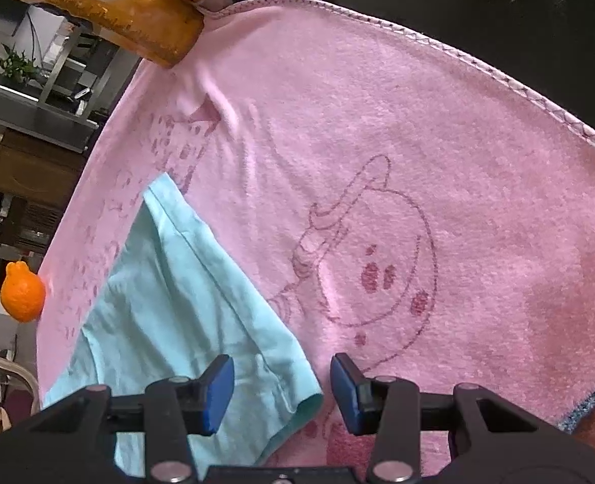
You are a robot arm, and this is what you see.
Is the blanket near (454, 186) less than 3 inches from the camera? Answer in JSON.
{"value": false}
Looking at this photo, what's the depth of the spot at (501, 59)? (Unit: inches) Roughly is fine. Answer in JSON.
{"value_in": 6}
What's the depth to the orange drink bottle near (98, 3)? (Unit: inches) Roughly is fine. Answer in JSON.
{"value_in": 13}
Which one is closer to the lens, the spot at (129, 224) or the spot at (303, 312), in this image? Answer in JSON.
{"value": "spot at (303, 312)"}
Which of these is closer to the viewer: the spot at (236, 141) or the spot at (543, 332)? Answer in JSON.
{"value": "spot at (543, 332)"}
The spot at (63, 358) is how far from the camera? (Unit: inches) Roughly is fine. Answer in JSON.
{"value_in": 17}
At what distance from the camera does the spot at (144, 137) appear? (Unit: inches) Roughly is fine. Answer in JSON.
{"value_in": 16}
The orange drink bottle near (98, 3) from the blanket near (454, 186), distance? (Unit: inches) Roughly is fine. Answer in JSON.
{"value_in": 16}
